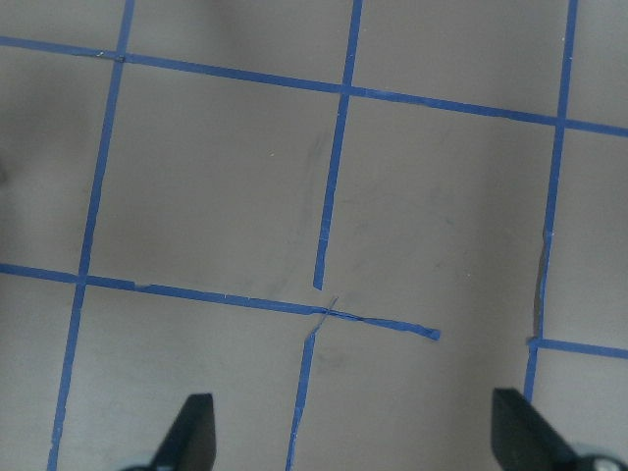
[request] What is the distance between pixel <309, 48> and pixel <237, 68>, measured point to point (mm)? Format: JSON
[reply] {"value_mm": 80}
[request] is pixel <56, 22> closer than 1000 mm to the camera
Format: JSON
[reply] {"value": true}
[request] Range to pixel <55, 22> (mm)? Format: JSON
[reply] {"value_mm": 481}
